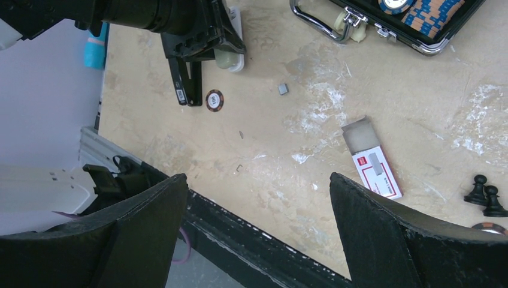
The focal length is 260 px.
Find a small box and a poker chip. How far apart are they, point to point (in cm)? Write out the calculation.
Small box: at (362, 142), depth ≈ 33.9 cm
Poker chip: at (214, 96), depth ≈ 46.5 cm
Gap in the image plane ≈ 23.1 cm
Depth gap = 46.5 - 33.9 = 12.6 cm
Distance = sqrt(gap in the image plane^2 + depth gap^2) = sqrt(23.1^2 + 12.6^2) = 26.3 cm
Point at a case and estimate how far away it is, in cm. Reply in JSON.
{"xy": [364, 11], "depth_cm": 29.9}
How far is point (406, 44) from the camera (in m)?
0.292
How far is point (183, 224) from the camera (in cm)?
52.5
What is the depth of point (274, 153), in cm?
41.6
